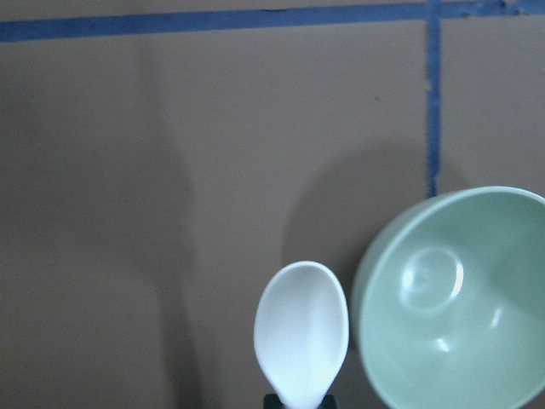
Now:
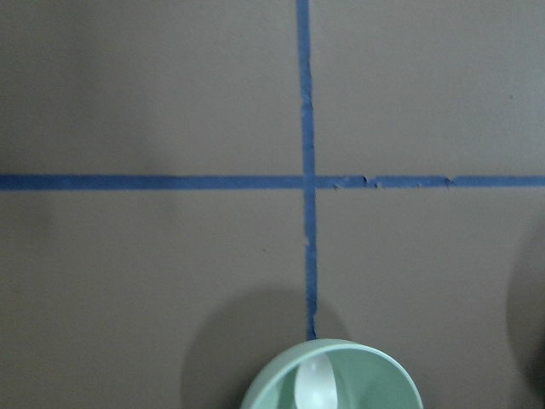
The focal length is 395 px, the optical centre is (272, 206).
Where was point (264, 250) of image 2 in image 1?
[378, 99]
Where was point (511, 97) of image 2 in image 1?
out of view
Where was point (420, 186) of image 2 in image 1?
out of view
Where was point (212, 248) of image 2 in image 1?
[318, 97]
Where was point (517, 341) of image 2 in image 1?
out of view
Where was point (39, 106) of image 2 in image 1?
out of view
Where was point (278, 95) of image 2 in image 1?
out of view
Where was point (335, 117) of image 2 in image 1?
out of view
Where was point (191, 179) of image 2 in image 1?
[290, 11]
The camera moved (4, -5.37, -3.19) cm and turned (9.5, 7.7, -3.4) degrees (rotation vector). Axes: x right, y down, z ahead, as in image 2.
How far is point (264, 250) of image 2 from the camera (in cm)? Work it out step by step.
Match in image 1: (378, 99)
Lens distortion: small
Without the rotation = (378, 99) rotated by (-9.5, -7.7, 3.4) degrees = (324, 173)
Parallax in y = 173 - 250 = -77 px
Pixels from centre = 173 - 206 = -33 px
Depth = (focal length * move down - pixels from centre * move ahead) / parallax = (395 * (-5.37) - (-33) * (-3.19)) / (-77) = (-2121.15 - 105.27) / (-77) = -2226.42 / (-77) = 28.9 cm
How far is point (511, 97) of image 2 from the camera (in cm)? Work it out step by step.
Match in image 1: out of view, so can't triangulate
Depth by eye ~ 34.6 cm
